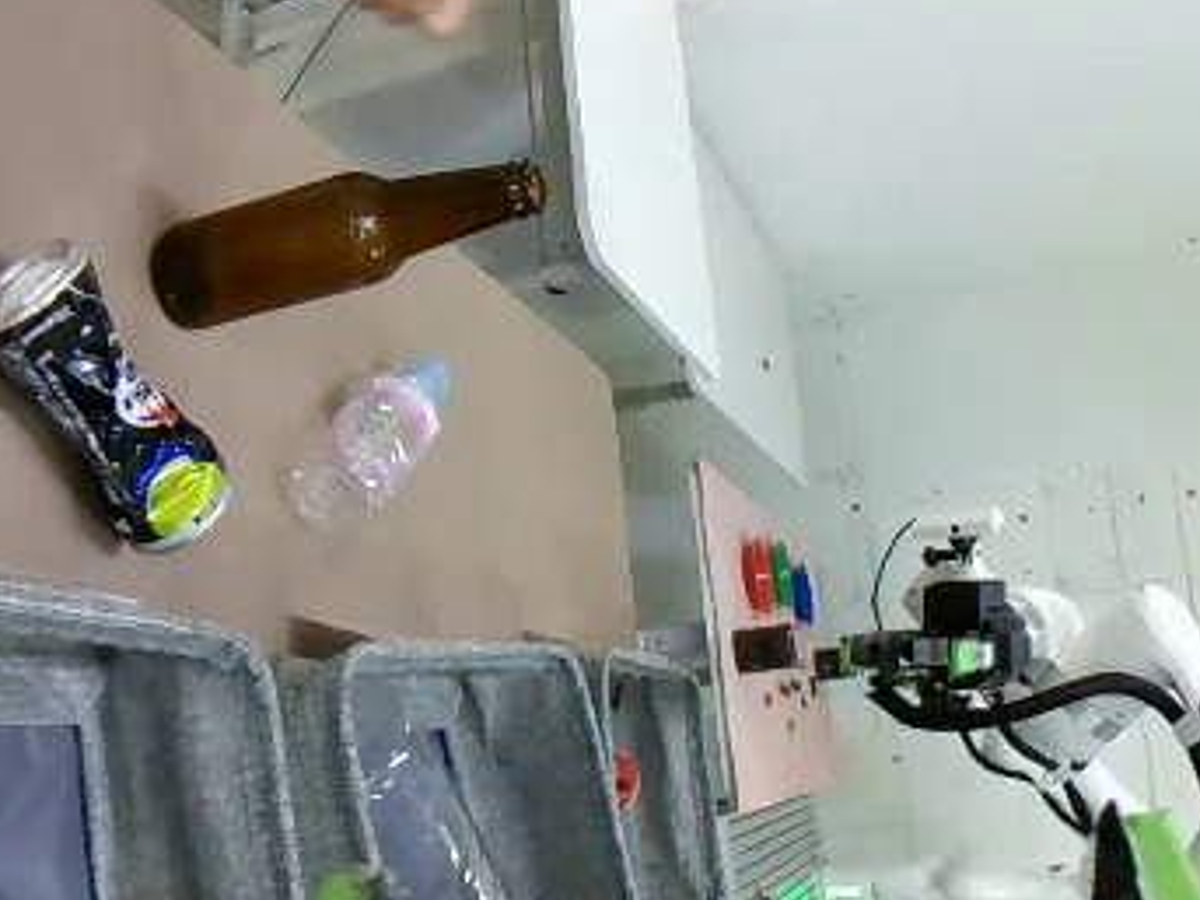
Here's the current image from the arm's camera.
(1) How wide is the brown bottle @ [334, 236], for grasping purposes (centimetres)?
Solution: 4.9 centimetres.
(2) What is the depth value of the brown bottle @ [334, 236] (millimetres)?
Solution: 535 millimetres.
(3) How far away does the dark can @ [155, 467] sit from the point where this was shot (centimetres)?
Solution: 48.3 centimetres.
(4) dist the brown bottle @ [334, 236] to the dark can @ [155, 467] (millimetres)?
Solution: 131 millimetres.
